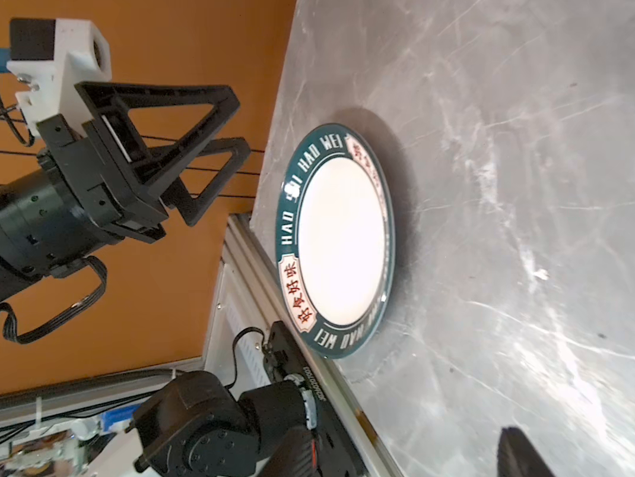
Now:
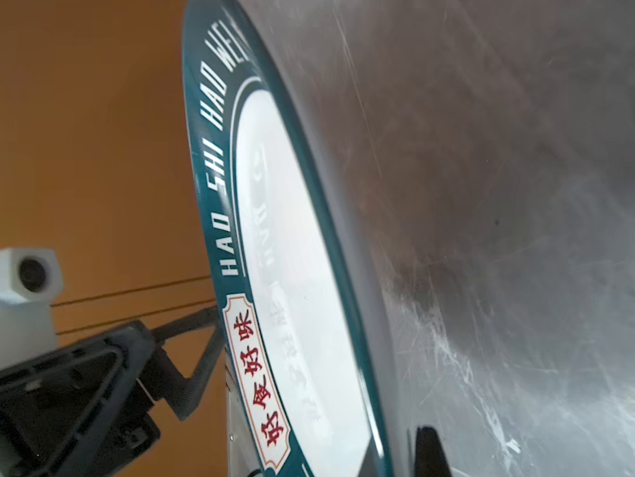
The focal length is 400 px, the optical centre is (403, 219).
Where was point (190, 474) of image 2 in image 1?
[169, 335]
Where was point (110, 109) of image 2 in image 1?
out of view
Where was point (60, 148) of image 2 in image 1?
out of view
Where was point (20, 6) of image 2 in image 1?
out of view
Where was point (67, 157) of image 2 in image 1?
out of view
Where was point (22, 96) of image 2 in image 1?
out of view
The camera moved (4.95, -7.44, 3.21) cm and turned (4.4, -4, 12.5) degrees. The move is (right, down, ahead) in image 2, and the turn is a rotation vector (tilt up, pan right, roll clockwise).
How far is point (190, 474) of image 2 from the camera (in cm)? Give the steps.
Same point in image 1: (169, 335)
Lens distortion: small, but non-square pixels can throw off triangulation
Depth by eye ≈ 63.0 cm
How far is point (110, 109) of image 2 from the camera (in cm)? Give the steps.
Same point in image 1: out of view, so can't triangulate
Depth by eye ≈ 42.6 cm
